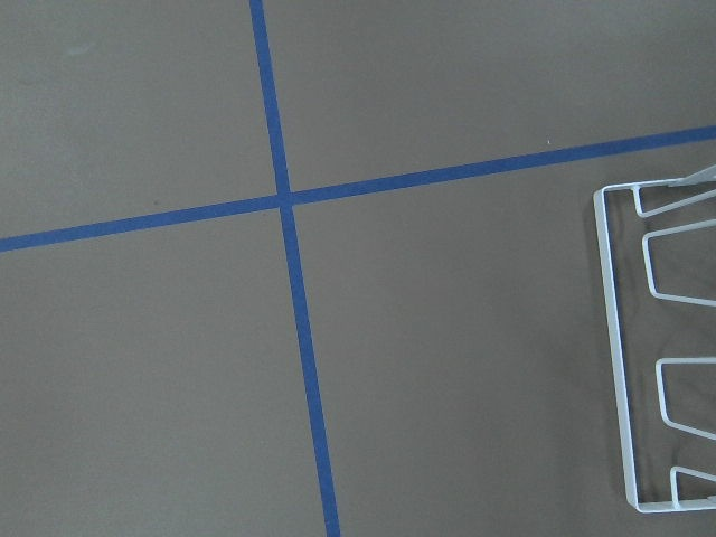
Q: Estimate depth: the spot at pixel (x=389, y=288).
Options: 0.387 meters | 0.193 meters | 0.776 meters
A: 0.387 meters
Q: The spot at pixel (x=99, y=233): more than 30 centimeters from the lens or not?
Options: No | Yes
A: Yes
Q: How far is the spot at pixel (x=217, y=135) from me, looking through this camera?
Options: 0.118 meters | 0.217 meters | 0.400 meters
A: 0.400 meters
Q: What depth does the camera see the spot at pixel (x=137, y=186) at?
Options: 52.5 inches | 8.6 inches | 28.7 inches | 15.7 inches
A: 15.7 inches
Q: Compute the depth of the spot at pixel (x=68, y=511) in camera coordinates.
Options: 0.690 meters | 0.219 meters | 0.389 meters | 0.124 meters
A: 0.389 meters
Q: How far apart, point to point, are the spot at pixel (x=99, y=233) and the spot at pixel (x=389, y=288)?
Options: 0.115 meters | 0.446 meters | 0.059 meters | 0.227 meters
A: 0.227 meters
